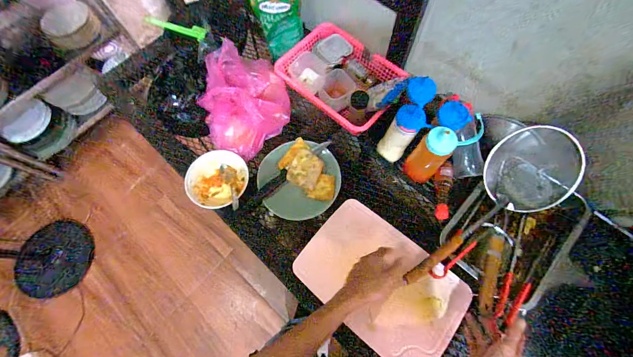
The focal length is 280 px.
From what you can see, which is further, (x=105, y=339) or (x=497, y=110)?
(x=105, y=339)

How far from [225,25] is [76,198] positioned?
1404mm

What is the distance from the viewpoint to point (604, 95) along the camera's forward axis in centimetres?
47.6

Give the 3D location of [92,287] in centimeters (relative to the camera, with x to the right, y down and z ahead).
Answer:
(-113.6, 55.3, 139.3)

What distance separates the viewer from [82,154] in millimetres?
1562

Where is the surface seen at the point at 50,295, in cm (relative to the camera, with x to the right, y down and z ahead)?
(-130.2, 57.3, 134.6)

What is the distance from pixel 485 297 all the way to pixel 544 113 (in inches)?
15.33

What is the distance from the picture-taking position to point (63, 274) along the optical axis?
1384 millimetres

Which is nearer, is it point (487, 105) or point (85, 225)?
point (487, 105)

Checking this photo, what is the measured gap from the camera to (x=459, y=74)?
2.099ft

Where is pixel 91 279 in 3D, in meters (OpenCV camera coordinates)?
(-1.147, 0.515, 1.404)

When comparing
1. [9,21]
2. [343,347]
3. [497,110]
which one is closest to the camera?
[343,347]

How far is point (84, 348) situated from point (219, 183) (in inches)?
51.73

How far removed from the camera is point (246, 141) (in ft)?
2.336

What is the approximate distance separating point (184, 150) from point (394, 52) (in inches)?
24.14

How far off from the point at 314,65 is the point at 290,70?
0.066 m

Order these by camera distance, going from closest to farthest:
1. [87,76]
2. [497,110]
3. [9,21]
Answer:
[497,110] → [9,21] → [87,76]

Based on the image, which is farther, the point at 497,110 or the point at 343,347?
the point at 497,110

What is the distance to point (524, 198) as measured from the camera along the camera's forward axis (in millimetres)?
616

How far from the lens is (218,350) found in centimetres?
127.1

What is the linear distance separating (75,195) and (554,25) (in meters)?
2.100

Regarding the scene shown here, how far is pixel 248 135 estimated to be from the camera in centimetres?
70.9

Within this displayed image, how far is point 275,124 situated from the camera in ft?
2.375
